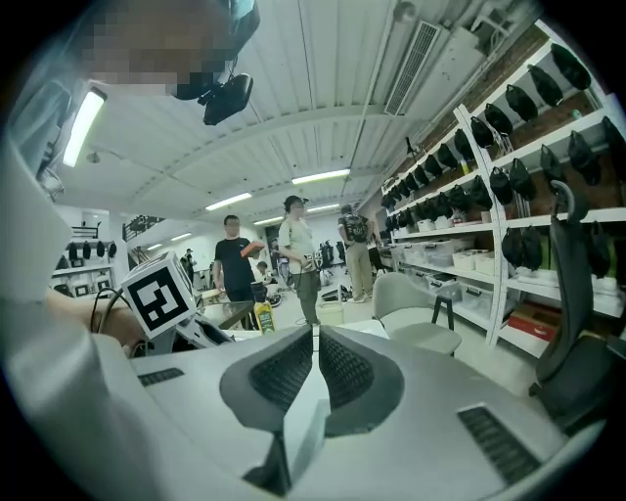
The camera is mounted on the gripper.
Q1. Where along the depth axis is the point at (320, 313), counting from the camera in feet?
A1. 5.1 feet.

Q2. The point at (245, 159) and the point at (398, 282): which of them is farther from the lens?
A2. The point at (245, 159).

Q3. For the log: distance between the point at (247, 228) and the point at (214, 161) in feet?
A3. 9.1 feet.

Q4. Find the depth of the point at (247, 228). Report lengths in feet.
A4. 15.4 feet.

